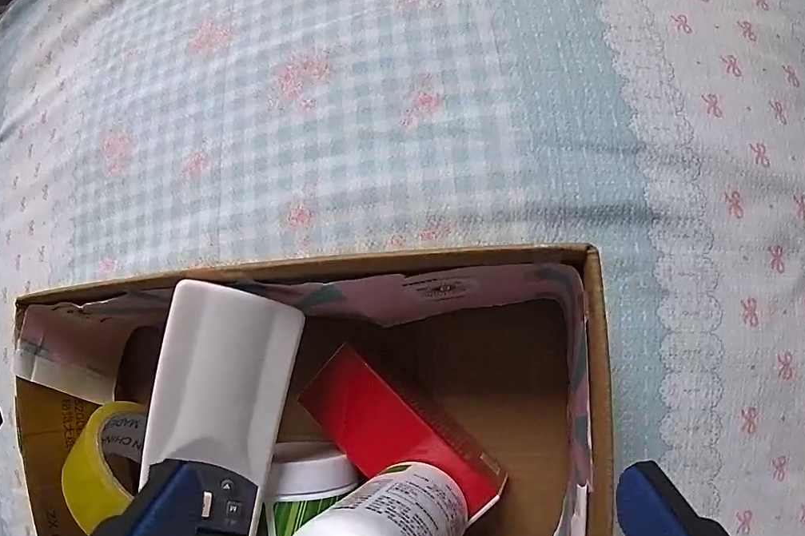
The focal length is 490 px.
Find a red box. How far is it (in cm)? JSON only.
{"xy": [400, 420], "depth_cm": 22.8}
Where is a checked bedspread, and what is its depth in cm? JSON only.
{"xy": [406, 61], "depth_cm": 28.1}
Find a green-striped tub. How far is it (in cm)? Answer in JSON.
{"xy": [307, 496], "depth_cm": 22.0}
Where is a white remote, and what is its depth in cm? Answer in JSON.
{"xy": [221, 388], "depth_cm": 19.4}
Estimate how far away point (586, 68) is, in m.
0.246
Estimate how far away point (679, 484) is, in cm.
22.3
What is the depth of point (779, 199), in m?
0.210
